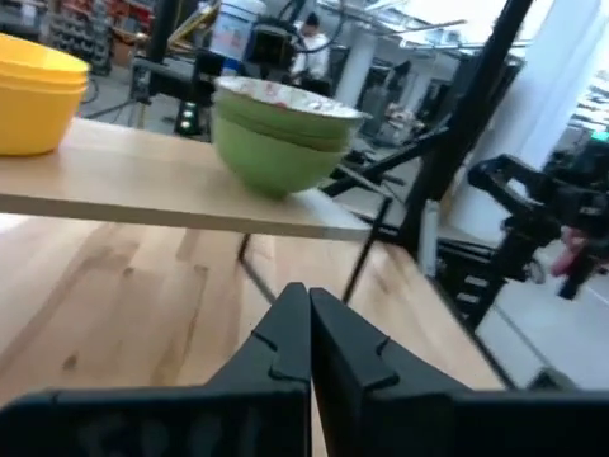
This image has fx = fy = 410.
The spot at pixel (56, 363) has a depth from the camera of 29.3cm.
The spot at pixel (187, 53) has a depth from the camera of 110.8cm.
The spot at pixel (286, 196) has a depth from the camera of 36.9cm.
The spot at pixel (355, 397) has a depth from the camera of 6.6cm.
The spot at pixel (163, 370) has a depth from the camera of 32.7cm.
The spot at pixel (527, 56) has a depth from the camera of 343.0cm.
